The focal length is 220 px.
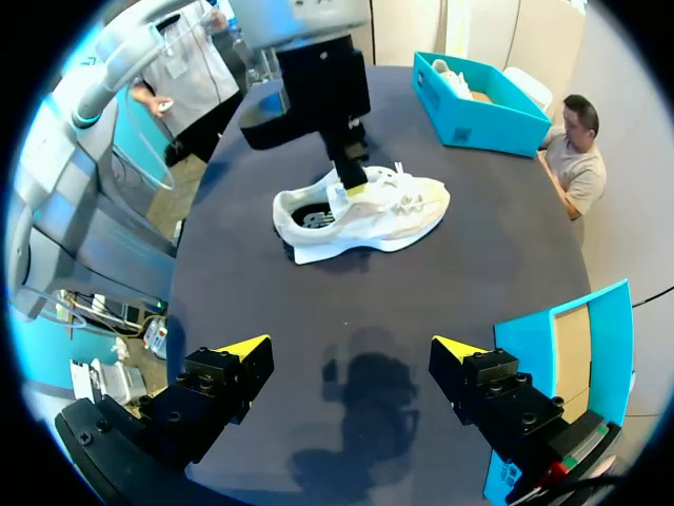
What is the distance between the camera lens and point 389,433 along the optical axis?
259mm

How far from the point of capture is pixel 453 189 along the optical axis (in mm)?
401

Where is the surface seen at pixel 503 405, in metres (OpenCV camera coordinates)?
(0.050, 0.048, 0.048)

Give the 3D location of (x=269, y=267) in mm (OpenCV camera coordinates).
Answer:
(-146, 14, 374)

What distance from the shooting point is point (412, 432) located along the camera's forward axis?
0.256 metres

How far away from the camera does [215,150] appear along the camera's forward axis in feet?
1.742

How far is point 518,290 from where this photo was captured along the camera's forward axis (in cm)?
31.7

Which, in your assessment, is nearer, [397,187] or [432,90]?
[397,187]

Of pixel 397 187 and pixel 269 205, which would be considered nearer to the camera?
pixel 397 187

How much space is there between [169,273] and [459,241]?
0.912 meters

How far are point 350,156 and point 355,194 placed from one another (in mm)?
101

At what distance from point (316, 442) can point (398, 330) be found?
23.0 cm

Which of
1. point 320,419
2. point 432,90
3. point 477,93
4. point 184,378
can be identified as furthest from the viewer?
point 477,93

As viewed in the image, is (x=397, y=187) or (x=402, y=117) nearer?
(x=397, y=187)

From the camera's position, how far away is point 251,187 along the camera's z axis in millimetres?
448

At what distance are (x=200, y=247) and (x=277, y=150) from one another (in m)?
0.298

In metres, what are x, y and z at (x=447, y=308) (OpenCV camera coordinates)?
(0.150, 0.077, 0.322)

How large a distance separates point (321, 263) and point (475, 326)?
27.6 centimetres

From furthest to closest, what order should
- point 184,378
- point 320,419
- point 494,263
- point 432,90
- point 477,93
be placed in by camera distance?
point 477,93 > point 432,90 > point 494,263 > point 320,419 > point 184,378

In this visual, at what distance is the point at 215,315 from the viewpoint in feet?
1.143

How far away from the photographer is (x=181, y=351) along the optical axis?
0.324 meters

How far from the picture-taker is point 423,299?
0.331m

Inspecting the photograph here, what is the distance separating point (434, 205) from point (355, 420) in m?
0.356
